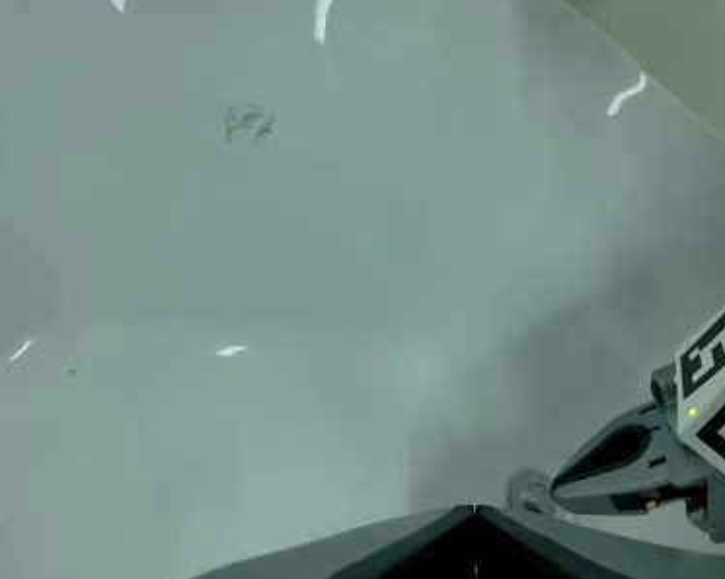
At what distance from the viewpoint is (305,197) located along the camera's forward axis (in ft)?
0.91

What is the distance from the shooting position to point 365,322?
31.7cm

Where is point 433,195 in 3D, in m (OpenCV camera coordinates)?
(0.062, -0.089, 0.273)

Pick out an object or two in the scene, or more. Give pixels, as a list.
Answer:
- drain stopper (529, 492)

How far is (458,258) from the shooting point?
11.36 inches

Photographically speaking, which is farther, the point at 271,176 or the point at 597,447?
the point at 271,176

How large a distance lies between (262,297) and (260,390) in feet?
0.30

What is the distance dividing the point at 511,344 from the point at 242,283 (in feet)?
0.93

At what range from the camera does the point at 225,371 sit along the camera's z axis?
29.9cm

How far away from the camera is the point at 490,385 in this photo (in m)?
0.29

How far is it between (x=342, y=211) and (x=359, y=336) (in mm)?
126

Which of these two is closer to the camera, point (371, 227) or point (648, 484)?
point (648, 484)

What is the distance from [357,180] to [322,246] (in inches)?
2.68

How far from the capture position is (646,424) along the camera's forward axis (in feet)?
0.41

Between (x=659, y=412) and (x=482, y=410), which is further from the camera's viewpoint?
(x=482, y=410)

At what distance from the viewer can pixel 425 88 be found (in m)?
0.24

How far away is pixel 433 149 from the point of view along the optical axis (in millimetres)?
259

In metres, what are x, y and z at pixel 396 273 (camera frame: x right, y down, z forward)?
(0.033, -0.016, 0.302)
